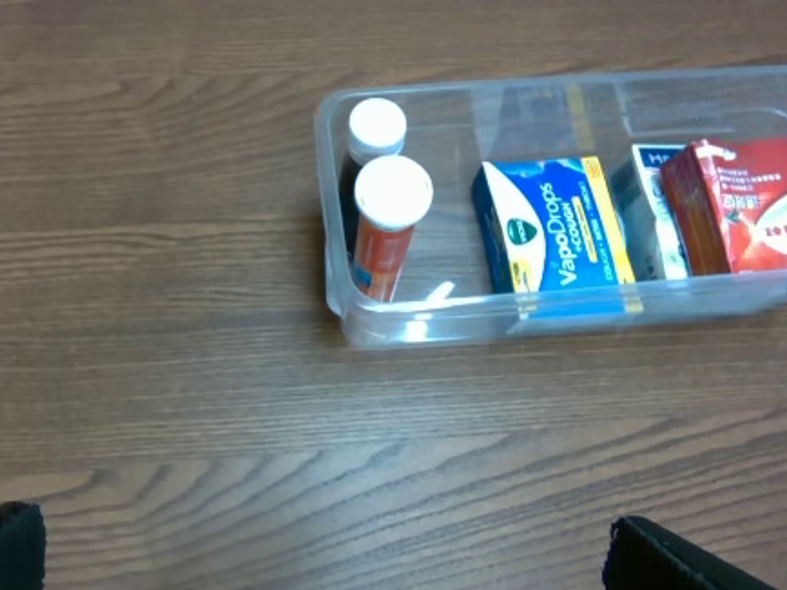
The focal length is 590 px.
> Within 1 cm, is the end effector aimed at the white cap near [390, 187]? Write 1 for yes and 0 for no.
0
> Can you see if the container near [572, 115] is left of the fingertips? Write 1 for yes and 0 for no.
0
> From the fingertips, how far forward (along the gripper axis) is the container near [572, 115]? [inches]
12.2 in ahead.
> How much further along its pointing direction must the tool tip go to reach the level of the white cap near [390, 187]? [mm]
188 mm in the pointing direction.
